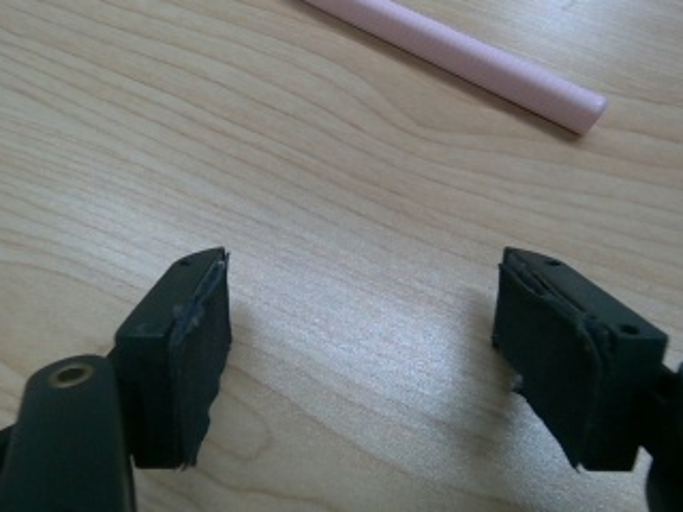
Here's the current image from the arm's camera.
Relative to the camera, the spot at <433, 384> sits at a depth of 4.1 in.
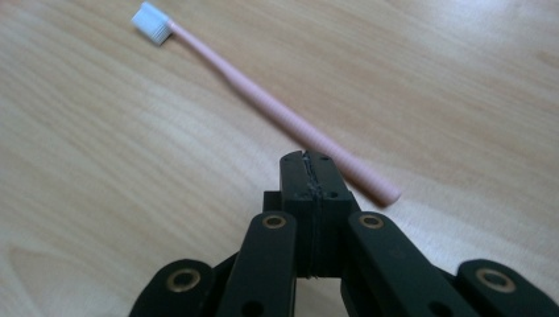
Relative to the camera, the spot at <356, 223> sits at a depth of 2.9 in.
